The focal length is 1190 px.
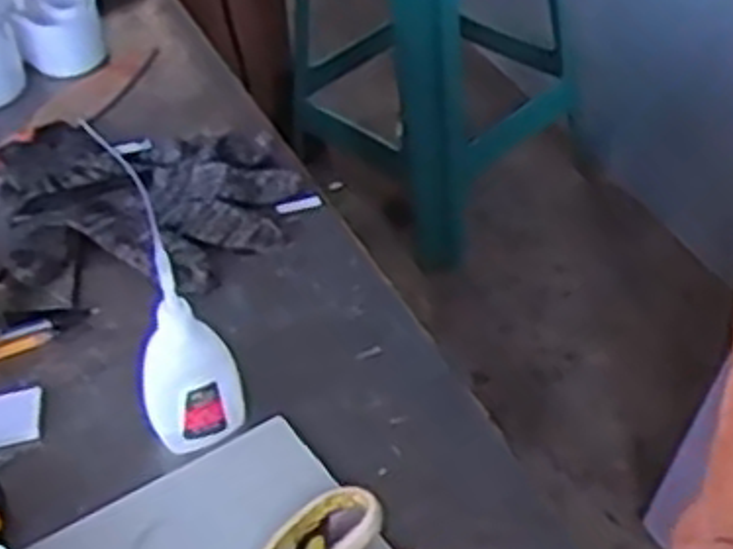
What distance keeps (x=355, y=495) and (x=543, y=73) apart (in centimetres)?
143.5

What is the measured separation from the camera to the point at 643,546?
140.0 centimetres

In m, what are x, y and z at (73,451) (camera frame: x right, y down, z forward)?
(-0.142, 0.086, 0.576)

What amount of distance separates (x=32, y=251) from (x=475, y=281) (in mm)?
1154

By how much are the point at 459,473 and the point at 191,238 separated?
8.90 inches

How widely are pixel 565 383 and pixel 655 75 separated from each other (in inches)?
23.47

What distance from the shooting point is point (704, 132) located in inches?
74.87

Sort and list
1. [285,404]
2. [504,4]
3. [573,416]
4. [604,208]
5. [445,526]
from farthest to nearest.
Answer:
[604,208] > [504,4] > [573,416] > [285,404] > [445,526]

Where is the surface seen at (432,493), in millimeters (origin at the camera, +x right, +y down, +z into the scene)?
(30, 98, 539)

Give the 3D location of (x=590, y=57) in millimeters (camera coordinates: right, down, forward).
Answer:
(349, -337, 1843)

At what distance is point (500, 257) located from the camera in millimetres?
1806

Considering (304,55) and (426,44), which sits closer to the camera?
(426,44)

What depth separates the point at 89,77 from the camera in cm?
81.6

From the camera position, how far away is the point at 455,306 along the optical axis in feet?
5.549

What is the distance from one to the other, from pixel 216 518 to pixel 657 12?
61.08 inches

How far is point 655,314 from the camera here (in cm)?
164.9

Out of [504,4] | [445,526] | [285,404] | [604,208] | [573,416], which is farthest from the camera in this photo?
[604,208]

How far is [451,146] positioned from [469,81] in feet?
0.329

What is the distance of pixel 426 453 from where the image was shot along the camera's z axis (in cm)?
55.8

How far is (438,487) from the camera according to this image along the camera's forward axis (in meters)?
0.541

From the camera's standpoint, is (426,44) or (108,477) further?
(426,44)

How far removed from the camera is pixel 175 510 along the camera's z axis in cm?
54.2

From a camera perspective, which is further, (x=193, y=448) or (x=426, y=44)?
(x=426, y=44)
